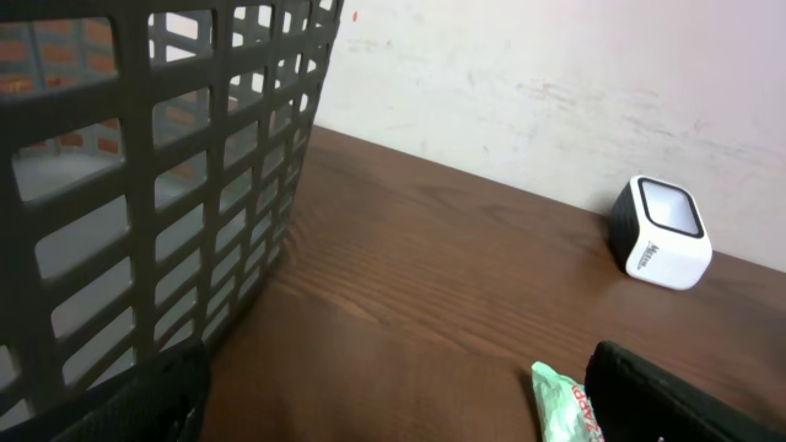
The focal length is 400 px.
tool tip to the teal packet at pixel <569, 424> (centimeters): 22.1
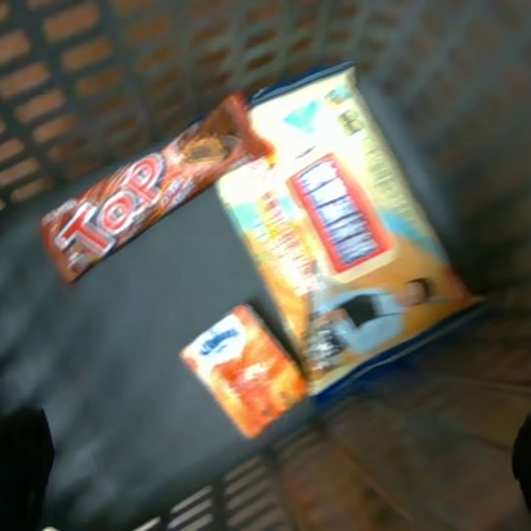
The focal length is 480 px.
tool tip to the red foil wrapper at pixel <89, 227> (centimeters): 29.3
